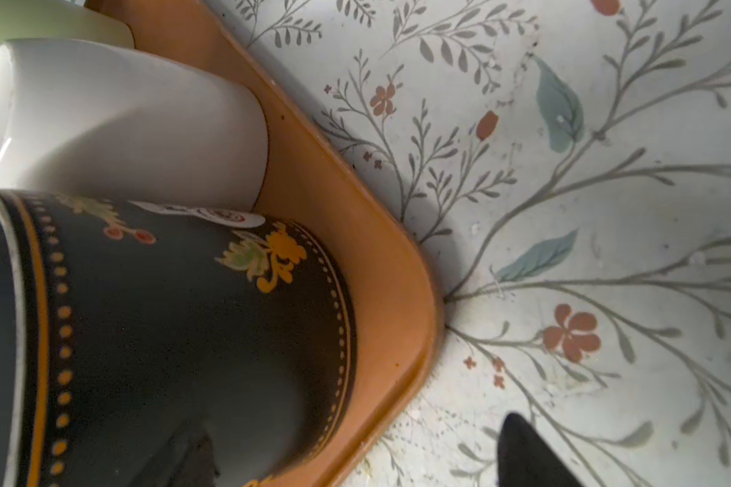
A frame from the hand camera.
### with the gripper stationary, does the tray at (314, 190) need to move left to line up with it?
No

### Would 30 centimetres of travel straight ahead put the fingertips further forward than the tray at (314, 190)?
Yes

